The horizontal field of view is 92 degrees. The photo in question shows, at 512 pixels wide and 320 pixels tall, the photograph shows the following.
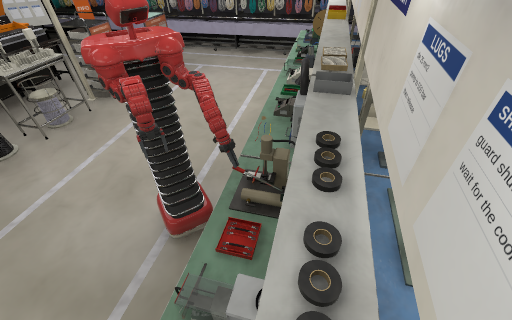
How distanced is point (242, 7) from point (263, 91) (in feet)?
8.776

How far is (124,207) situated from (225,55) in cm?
491.3

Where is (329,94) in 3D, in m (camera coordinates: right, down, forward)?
(0.341, -0.304, 1.156)

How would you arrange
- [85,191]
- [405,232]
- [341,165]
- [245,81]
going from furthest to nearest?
[245,81] > [85,191] > [341,165] > [405,232]

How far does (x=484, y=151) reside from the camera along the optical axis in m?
0.268

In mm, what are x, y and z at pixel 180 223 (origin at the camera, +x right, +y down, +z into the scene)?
(-659, 554, 2173)

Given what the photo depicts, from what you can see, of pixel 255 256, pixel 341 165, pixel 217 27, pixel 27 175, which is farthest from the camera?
pixel 217 27

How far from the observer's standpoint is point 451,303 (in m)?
0.285

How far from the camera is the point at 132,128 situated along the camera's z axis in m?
3.767

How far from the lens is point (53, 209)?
8.512 ft

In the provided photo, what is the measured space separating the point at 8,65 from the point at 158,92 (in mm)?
3034

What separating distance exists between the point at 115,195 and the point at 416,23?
296.9 cm

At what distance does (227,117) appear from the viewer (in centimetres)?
395.7

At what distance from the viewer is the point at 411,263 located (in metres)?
0.397

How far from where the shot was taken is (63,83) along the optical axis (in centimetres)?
515.7

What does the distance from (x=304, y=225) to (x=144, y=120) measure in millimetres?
764

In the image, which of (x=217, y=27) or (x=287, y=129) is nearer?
(x=287, y=129)

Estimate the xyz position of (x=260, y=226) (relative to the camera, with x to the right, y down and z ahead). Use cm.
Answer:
(2.4, 35.5, 133.0)

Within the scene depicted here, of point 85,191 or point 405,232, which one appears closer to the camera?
point 405,232

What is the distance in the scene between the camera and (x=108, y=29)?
4127 millimetres

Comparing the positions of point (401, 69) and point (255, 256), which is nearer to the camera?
point (401, 69)

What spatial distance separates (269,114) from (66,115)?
3493mm

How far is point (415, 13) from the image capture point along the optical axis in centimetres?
55.5
